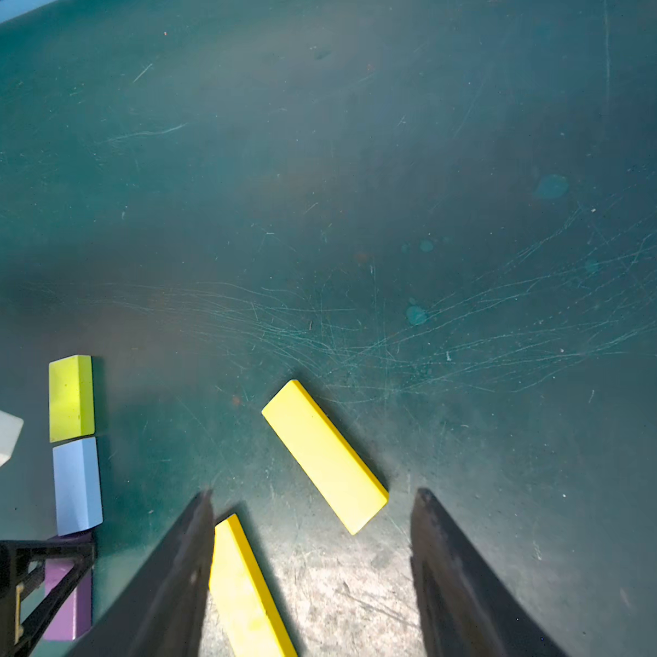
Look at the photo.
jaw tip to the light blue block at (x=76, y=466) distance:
26.3cm
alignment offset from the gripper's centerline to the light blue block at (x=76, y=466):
17.6cm to the left / 13.6cm down
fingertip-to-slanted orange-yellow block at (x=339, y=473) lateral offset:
2.2cm to the right
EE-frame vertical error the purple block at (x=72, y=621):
21.0cm down
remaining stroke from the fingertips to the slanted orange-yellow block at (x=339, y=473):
10.5cm
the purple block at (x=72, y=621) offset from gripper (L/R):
16.5cm to the left
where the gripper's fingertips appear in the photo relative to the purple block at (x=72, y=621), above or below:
above
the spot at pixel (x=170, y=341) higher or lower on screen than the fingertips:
higher
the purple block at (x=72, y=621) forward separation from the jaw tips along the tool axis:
7.9cm
